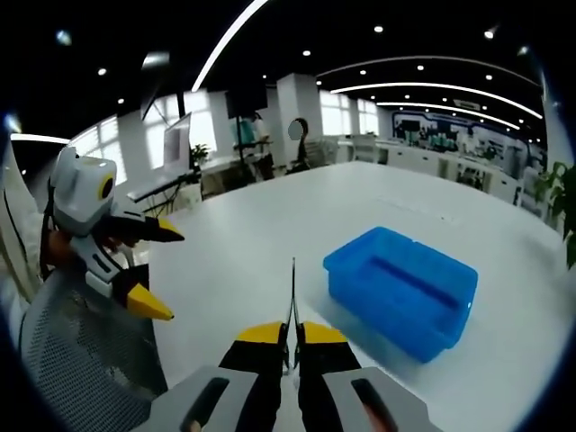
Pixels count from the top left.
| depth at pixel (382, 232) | 25 centimeters. |
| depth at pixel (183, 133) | 60 centimeters. |
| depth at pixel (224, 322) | 20 centimeters. |
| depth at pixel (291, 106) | 365 centimeters. |
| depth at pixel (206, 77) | 286 centimeters. |
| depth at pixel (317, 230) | 37 centimeters. |
